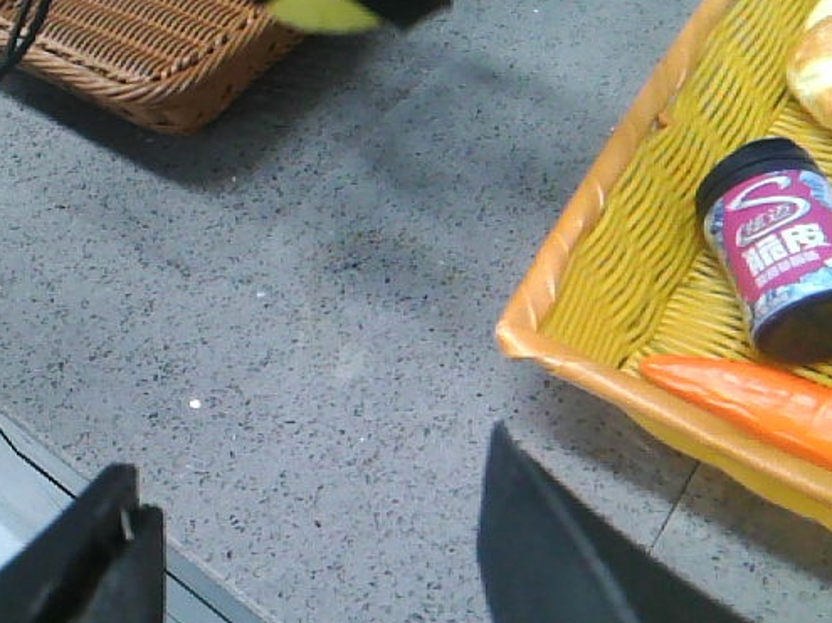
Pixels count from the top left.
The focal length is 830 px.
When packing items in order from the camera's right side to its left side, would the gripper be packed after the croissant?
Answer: Yes.
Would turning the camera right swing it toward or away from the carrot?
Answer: Toward.
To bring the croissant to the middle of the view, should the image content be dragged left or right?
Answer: Left.
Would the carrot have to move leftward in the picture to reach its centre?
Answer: Yes.
